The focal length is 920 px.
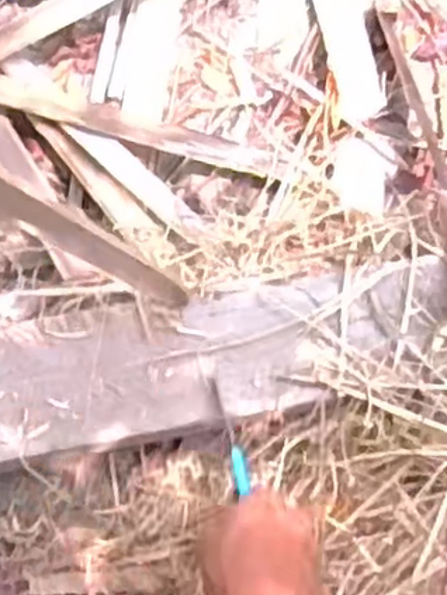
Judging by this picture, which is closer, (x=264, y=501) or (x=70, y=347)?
(x=264, y=501)

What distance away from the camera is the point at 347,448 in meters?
0.71

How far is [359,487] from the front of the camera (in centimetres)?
72.6

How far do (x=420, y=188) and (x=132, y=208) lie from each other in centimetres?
26.6

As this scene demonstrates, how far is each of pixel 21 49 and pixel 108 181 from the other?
206 mm

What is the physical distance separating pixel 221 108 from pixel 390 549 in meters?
0.44

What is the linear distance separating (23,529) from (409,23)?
24.22 inches

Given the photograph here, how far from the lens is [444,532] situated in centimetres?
71.0

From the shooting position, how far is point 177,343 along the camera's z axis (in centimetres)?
70.4

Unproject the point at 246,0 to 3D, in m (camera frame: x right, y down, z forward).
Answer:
(0.025, -0.317, 0.958)

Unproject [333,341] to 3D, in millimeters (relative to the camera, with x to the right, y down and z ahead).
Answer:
(85, 33, 711)

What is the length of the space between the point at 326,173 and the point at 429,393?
0.24 meters

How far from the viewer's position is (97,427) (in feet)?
2.26

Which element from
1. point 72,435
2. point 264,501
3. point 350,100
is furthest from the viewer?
point 350,100

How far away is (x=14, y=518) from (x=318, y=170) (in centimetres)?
40.4

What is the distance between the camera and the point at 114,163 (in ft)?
2.74

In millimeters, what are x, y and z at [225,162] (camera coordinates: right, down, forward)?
(2, -127, 849)

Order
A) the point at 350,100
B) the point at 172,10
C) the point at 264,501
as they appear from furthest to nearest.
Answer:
1. the point at 172,10
2. the point at 350,100
3. the point at 264,501

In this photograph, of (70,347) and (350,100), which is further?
(350,100)

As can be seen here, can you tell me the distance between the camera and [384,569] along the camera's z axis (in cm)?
73.1

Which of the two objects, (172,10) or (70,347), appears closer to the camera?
(70,347)

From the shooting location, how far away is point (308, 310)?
712mm

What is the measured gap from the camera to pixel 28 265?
861 mm
